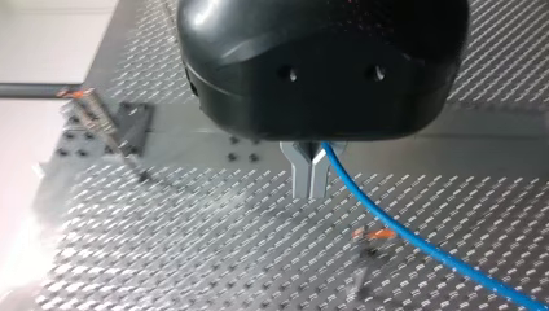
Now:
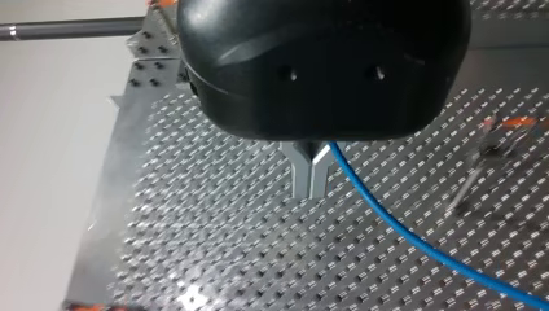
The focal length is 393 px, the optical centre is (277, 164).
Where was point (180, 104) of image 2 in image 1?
[104, 176]
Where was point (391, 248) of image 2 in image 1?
out of view
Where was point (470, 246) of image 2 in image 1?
out of view
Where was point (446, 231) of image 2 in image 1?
out of view
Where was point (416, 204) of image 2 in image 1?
[321, 288]
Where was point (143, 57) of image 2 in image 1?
[73, 127]
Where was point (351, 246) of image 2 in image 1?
out of view
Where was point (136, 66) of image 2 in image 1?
[65, 136]
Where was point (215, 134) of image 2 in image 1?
[135, 209]
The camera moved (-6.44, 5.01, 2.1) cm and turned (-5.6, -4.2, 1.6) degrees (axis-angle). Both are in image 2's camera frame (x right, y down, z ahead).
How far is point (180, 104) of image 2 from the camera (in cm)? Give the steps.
Same point in image 1: (104, 176)
Lens distortion: small
Corrected for the turn = (104, 176) rotated by (5.6, 4.2, -1.6) degrees = (137, 142)
Disparity in x = 137 - 180 = -43 px
Pixels from centre = 137 - 277 = -140 px
Depth = (focal length * move right - pixels from centre * move ahead) / disparity = (393 * (-6.44) - (-140) * 2.1) / (-43) = (-2530.92 - (-294)) / (-43) = -2236.92 / (-43) = 52.0 cm
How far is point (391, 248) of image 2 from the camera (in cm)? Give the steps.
Same point in image 1: out of view, so can't triangulate
Depth ~ 40.4 cm
